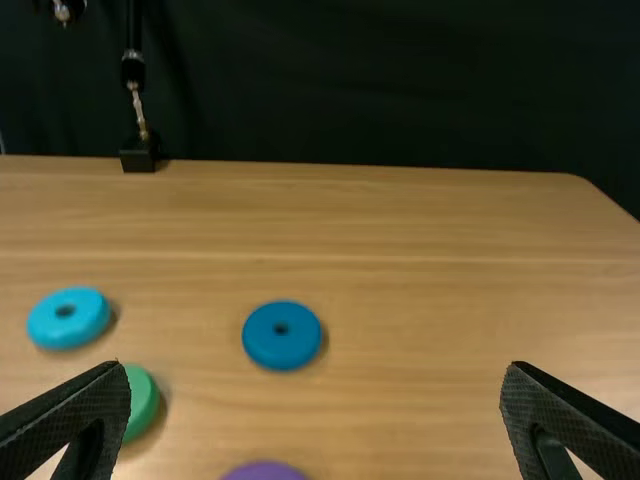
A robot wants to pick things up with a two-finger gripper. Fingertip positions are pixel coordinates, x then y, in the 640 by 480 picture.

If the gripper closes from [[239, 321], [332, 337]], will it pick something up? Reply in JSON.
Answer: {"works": true}

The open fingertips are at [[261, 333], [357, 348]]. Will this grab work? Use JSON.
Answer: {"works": false, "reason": "finger_hits_object"}

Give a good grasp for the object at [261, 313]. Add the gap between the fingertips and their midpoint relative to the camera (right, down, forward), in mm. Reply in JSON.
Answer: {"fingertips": [[231, 341], [332, 338]], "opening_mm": 87, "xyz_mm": [-27, 84, 333]}

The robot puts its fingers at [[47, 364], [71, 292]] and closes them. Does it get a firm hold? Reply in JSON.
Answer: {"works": true}

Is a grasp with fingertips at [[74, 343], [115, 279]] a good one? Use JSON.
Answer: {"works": false, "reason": "finger_hits_object"}

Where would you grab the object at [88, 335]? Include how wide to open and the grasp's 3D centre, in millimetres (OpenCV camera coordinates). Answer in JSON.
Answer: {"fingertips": [[17, 348], [121, 301]], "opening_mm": 84, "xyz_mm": [-211, 72, 337]}

